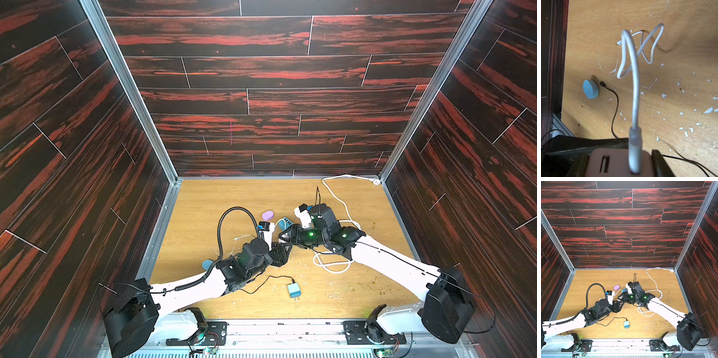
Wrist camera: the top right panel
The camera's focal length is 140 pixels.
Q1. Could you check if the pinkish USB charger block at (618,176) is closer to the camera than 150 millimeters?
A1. Yes

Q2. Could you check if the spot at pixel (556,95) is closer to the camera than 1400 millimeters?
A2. Yes

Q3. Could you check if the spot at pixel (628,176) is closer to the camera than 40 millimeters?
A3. No

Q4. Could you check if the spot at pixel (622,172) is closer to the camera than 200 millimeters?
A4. Yes

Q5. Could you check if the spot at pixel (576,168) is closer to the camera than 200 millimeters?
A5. Yes

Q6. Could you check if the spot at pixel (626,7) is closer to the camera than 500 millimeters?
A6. Yes

